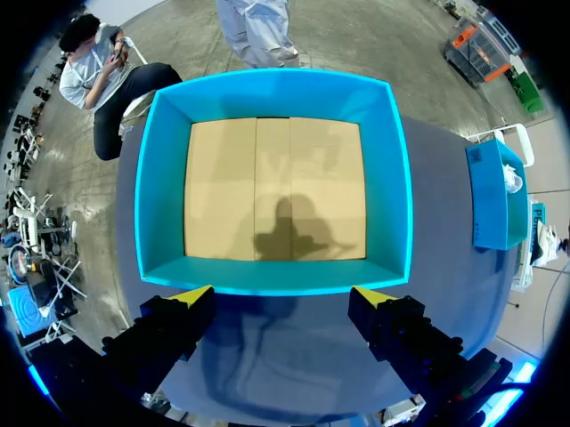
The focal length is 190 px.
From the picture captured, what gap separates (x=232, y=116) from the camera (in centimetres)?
33.1

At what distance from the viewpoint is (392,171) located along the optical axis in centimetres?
23.8

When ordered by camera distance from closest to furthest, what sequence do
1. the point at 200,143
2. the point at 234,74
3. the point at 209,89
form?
the point at 234,74 → the point at 209,89 → the point at 200,143

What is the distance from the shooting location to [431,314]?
0.346 m

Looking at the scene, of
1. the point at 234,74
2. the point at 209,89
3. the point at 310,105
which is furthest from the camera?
the point at 310,105

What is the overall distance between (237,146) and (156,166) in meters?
0.159

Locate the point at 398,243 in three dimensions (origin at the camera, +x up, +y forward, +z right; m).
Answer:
(-0.035, 0.226, 0.161)

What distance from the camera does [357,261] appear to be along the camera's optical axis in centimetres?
31.6

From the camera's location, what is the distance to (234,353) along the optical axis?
0.342m

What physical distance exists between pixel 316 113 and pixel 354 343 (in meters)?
0.506

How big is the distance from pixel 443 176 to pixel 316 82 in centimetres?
39.0

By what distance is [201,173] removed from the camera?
337mm

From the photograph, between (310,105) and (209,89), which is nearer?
(209,89)

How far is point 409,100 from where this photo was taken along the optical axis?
112.9 centimetres

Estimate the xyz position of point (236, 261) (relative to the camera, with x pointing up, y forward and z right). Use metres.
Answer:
(-0.078, 0.329, -0.085)

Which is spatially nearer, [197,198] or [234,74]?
[234,74]

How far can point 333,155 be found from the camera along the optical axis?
13.33 inches

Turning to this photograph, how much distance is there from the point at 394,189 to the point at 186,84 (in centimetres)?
35.2

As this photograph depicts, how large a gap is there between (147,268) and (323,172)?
0.339 metres

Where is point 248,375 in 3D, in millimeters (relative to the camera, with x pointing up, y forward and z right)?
(-395, 342, -86)

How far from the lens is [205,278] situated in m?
0.226

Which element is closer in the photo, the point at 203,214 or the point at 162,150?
the point at 162,150

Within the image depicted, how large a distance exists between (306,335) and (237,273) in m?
0.223
